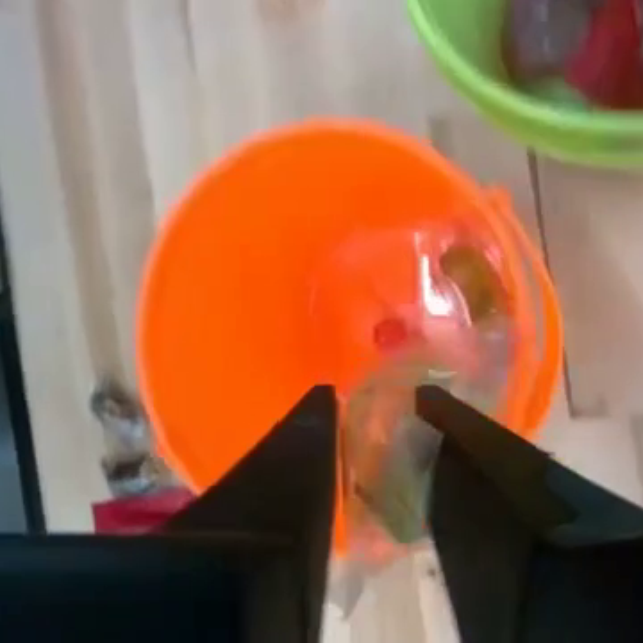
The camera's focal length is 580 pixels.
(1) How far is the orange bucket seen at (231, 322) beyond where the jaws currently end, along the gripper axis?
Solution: 14.7 centimetres.
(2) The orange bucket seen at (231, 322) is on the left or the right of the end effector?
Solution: Left.
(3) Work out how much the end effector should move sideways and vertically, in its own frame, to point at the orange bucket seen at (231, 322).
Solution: Left by 5.7 centimetres, down by 3.6 centimetres.
